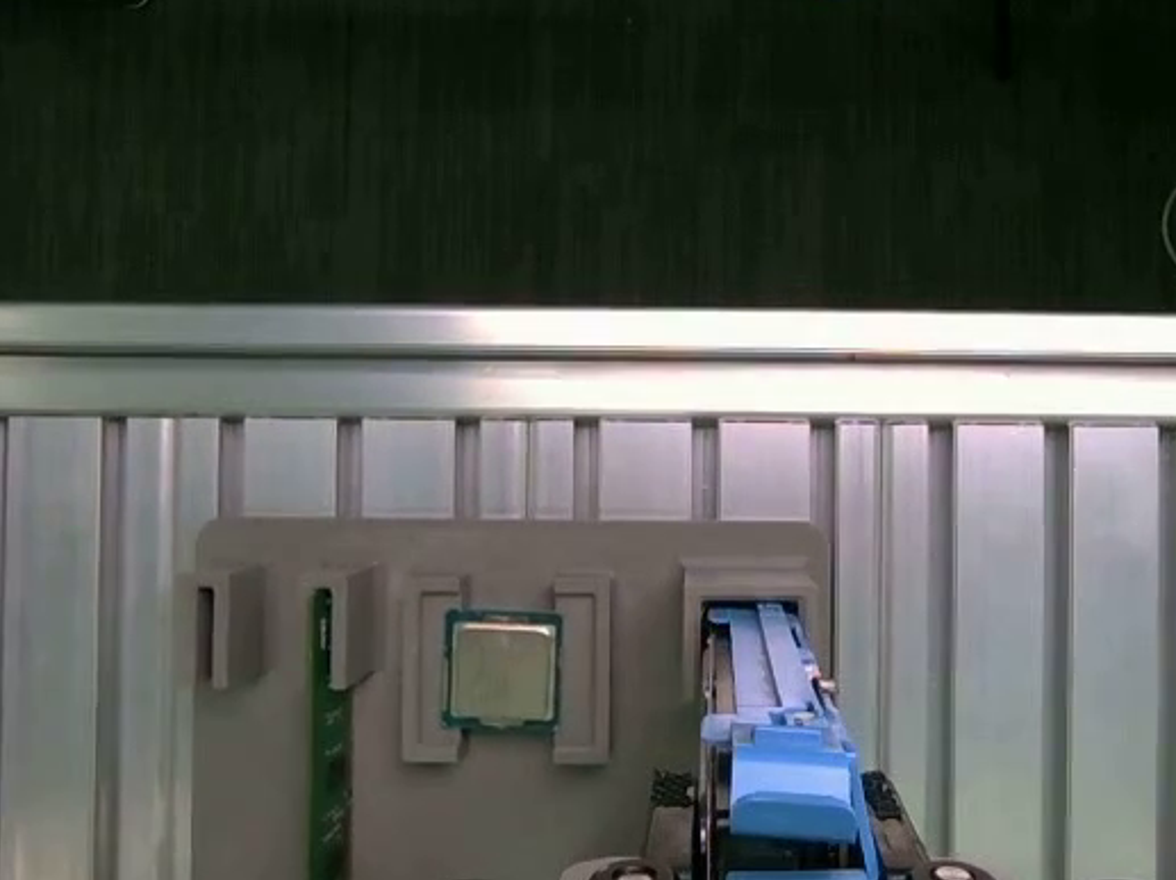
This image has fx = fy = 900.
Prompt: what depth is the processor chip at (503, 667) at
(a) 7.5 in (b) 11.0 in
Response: (b) 11.0 in

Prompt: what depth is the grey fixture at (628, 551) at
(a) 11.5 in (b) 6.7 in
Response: (a) 11.5 in

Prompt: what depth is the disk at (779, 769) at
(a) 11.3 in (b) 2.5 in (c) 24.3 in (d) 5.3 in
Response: (d) 5.3 in

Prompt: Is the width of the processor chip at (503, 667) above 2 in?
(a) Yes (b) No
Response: (b) No

